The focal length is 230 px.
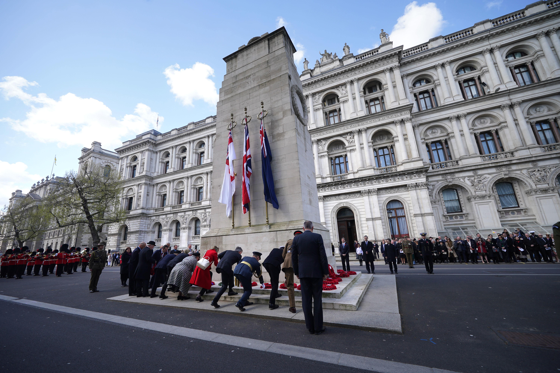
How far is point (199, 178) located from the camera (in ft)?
127

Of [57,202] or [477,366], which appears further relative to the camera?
[57,202]

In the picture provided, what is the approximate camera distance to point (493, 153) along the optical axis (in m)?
22.0

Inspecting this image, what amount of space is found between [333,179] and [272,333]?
22683 mm

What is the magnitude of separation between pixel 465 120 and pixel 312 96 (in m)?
16.5

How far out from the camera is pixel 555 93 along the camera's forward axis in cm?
2117

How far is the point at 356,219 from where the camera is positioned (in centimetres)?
2334

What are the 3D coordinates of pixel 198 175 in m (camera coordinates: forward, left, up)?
(38.53, 13.50, 1.75)

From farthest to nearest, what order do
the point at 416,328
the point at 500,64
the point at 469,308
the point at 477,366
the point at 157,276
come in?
the point at 500,64, the point at 157,276, the point at 469,308, the point at 416,328, the point at 477,366

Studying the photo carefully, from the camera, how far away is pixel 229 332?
14.1 ft

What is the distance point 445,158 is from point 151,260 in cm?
2751

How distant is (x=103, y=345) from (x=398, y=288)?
7663 millimetres

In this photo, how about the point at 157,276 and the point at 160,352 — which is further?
the point at 157,276

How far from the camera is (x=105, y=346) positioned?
12.5 feet

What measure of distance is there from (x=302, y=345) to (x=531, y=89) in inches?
1251

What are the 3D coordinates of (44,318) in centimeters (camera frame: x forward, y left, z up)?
(555, 560, -314)

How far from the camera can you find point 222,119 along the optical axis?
34.1 ft

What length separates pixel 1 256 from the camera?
59.9 ft

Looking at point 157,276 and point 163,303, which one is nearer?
point 163,303

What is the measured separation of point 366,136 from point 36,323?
26232 millimetres

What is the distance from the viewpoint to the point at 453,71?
25.5m

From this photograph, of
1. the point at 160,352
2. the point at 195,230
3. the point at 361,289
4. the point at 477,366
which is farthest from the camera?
the point at 195,230

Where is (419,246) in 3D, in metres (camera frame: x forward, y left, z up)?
(14.58, -8.70, -3.77)
